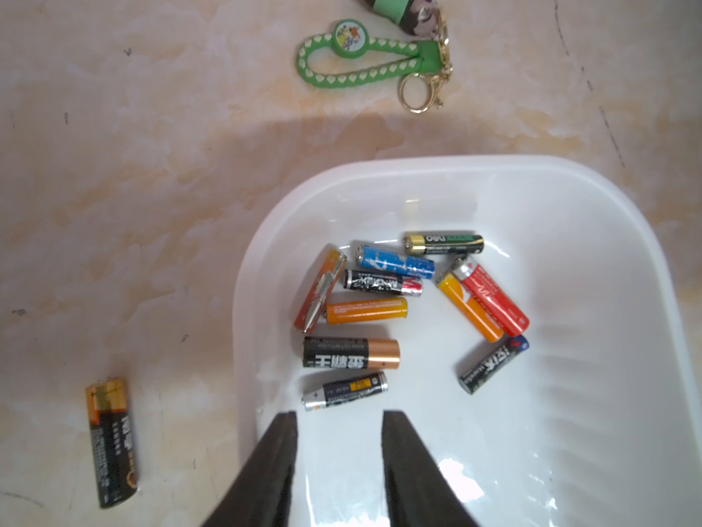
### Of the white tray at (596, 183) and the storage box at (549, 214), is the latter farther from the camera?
Yes.

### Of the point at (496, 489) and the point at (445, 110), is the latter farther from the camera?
Yes.

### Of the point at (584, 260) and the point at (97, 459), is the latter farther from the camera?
No.

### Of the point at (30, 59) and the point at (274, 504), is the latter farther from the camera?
No.

